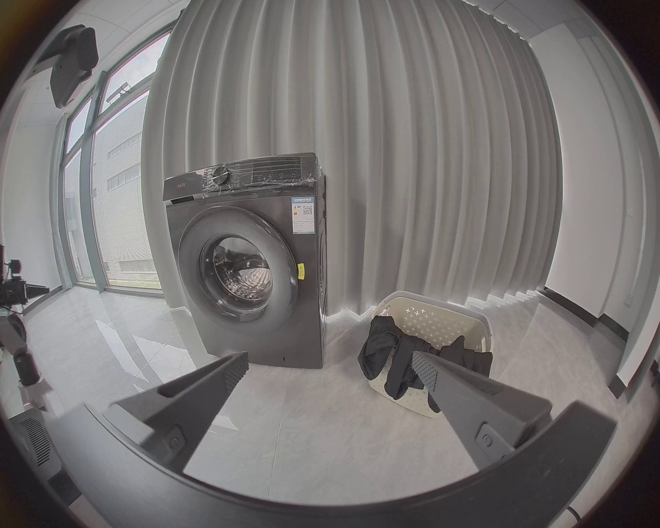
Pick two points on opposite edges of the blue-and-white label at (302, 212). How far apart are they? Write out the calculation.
Real size ≈ 10.8 cm
Edges: (302, 197), (304, 233)
Apparent size = √((304 − 302)² + (233 − 197)²) = 36 px
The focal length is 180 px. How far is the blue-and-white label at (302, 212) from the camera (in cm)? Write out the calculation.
Distance from the camera = focal length × real size / apparent size = 180 × 10.8 / 36 = 54.0 cm
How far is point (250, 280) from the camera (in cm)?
71.1
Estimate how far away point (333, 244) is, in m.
0.970
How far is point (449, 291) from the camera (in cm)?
110.8
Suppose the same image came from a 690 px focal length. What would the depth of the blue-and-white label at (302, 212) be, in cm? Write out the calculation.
Distance from the camera = focal length × real size / apparent size = 690 × 10.8 / 36 = 207.0 cm
